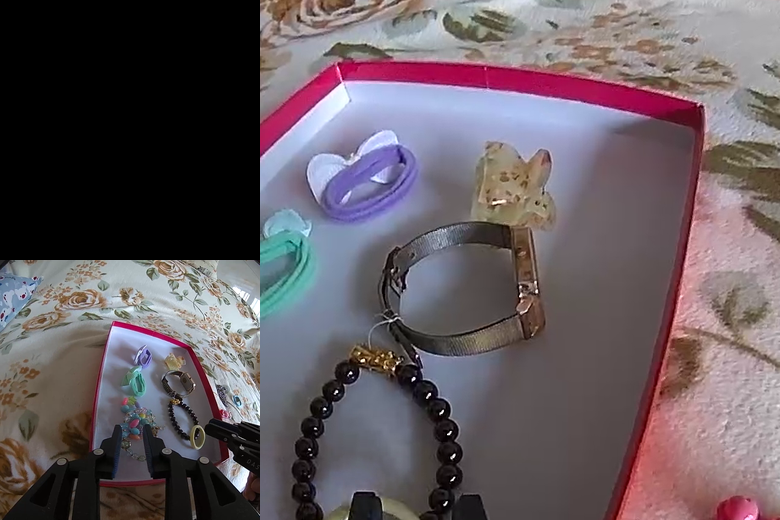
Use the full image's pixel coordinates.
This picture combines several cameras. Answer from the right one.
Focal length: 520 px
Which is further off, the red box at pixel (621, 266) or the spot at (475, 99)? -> The spot at (475, 99) is further away.
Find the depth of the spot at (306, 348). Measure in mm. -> Depth: 178 mm.
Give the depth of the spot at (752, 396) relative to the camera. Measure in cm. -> It's about 15.9 cm away.
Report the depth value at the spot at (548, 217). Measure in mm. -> About 215 mm from the camera.
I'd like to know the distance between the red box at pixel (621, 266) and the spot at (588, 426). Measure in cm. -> About 6.8 cm, straight-line.
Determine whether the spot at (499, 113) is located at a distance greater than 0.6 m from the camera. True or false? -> false
